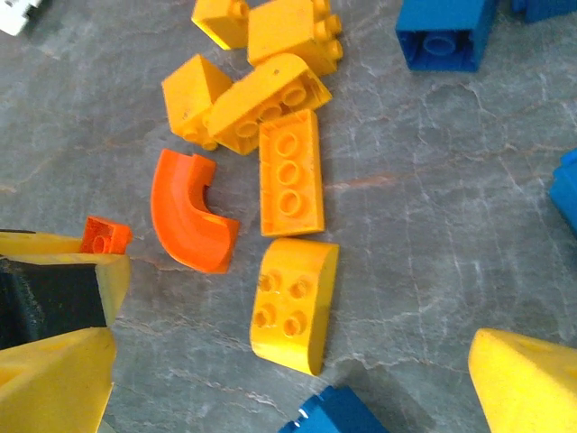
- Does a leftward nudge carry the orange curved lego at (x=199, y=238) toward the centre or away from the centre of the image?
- away from the centre
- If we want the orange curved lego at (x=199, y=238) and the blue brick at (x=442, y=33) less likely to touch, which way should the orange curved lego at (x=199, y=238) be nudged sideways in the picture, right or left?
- left
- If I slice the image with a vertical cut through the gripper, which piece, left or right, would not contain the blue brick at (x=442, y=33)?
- left
